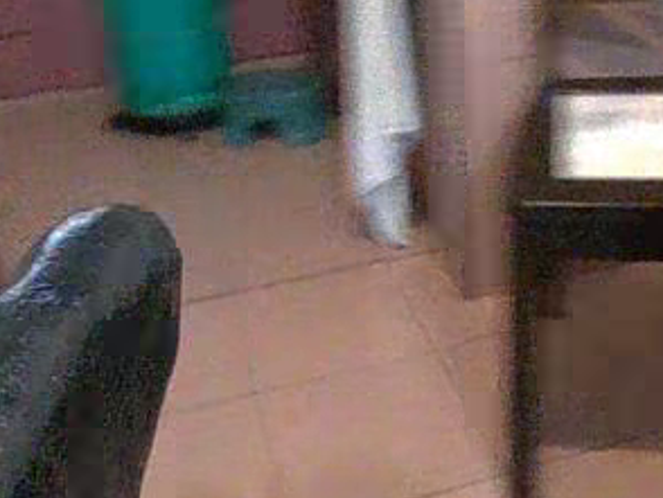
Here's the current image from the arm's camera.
[request] Point (519,372) is less than 30in from camera, true? True or false?
[reply] False
[request] What's the depth of point (553,255) in this frame? Use inches.
[reply] 35.6in
[request] What's the range from the camera to point (634,217)? Use inches.
[reply] 34.2in
[request] 87in — is point (549,260) closer than that to the camera? True or false?
[reply] True
[request] In terms of distance to the camera, which is greater: point (52,352) or point (569,125)?
[reply] Point (569,125)
